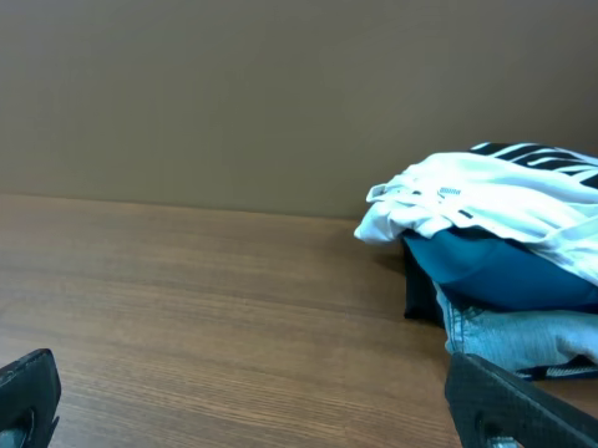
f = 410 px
How much more depth does the spot at pixel (97, 136) have than the spot at pixel (136, 24) (mm)? Format: JSON
Answer:
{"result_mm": 88}
i need the depth for the spot at pixel (264, 106)
Give it in mm. Format: JSON
Answer:
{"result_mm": 568}
How far into the scene is the spot at pixel (312, 40), counting from the camera (mm)? Format: JSON
Answer:
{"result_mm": 519}
Checking: how far is the spot at pixel (44, 128) from my camera right now (mm)? Format: JSON
Answer:
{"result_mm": 631}
Tell me how far into the scene the spot at pixel (186, 111) sits, measured from the camera. Give it in mm. Format: JSON
Answer:
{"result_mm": 586}
From the spot at pixel (145, 423), how far is the spot at pixel (186, 111) (mm)? Format: JSON
Answer:
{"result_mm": 436}
i need the depth for the spot at pixel (145, 423)
Give it in mm. Format: JSON
Answer:
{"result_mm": 292}
